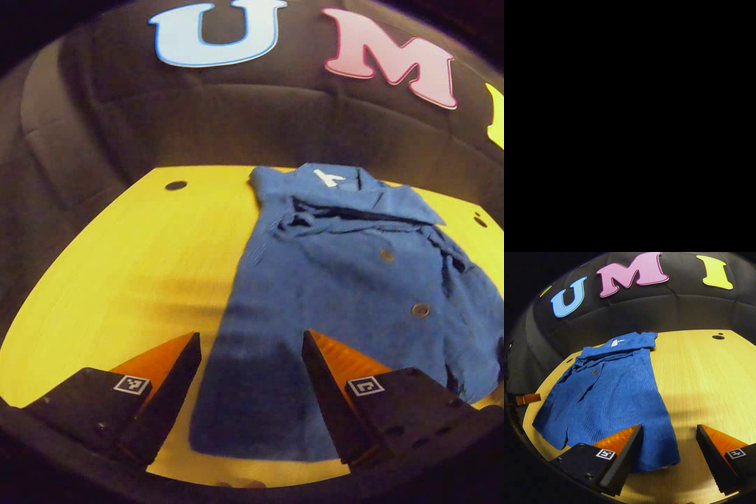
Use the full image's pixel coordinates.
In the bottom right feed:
Which is farther from the spot the photo was taken from, the blue button-front shirt at pixel <606, 399> or point <648, 321>?
point <648, 321>

What distance is the pale wooden table at pixel <732, 385> from the camera at? Answer in meters.
0.151

Camera distance of point <734, 312>? Answer in meters.
0.285

Estimate depth: point <730, 417>. Answer in meters.
0.110

Report the depth value at point <689, 405>. Answer in meters.
0.162

Estimate how far the pale wooden table at pixel <732, 385> lies from the blue button-front shirt at pixel <606, 399> in the physical scene. Answer in meters.
0.269

Camera-to-point <686, 424> range? Answer in meters.
0.137

Work out how far point <678, 310> is from the camera's viewpoint. Answer in meters.
0.411

